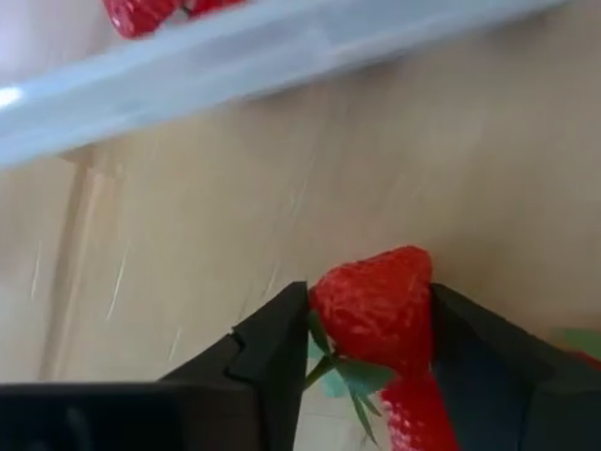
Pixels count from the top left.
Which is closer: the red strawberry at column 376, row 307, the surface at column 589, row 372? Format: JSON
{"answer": "surface at column 589, row 372"}
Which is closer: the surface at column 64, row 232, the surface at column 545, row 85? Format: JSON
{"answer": "surface at column 545, row 85"}
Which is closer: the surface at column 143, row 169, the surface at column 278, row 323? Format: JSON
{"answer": "surface at column 278, row 323"}
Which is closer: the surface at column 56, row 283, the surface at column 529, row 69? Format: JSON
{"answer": "surface at column 529, row 69"}
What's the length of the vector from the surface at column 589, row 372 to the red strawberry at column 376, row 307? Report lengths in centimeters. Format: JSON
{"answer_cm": 4.2}
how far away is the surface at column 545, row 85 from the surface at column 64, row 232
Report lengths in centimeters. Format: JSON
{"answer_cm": 15.9}
